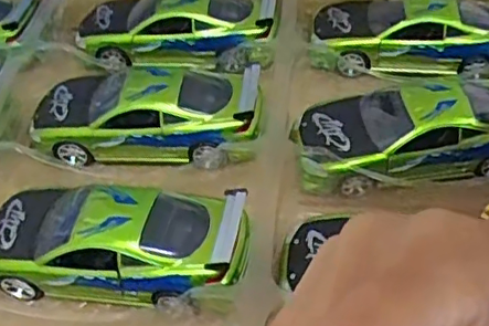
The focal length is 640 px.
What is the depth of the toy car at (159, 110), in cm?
35.9
